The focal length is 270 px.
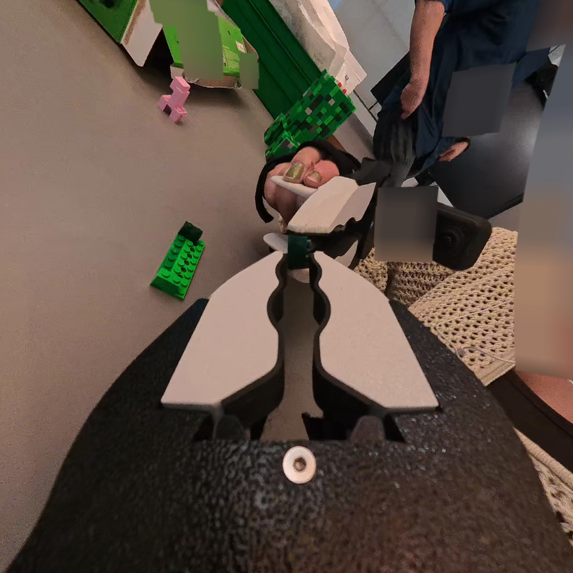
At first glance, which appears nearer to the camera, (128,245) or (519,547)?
(519,547)

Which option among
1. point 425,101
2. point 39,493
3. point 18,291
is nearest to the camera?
point 39,493

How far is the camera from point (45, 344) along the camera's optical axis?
0.459ft

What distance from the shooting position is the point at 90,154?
0.211 m

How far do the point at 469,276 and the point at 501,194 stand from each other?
271.9cm

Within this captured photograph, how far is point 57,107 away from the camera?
0.212m

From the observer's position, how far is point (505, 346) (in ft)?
0.748

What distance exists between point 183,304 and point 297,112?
360 millimetres

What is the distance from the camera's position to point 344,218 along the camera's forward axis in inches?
6.38

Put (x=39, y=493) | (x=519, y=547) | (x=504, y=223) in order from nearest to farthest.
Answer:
(x=519, y=547), (x=39, y=493), (x=504, y=223)

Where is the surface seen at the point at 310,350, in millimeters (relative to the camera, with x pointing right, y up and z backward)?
(25, -63, -277)

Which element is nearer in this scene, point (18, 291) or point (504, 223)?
point (18, 291)

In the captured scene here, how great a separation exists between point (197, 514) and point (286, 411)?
186mm

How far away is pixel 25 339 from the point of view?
5.35 inches

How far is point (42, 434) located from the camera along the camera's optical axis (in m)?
0.125

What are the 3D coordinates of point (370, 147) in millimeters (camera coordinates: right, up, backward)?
(420, 692, -1304)

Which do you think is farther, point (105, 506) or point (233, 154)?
point (233, 154)

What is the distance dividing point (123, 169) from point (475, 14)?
138.2 centimetres

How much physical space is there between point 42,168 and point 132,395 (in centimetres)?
19.6

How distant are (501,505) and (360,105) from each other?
4258 mm

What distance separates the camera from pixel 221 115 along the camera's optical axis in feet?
1.332

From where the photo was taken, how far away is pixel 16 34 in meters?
0.218

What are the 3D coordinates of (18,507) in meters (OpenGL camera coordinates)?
(-0.101, -0.083, -0.112)
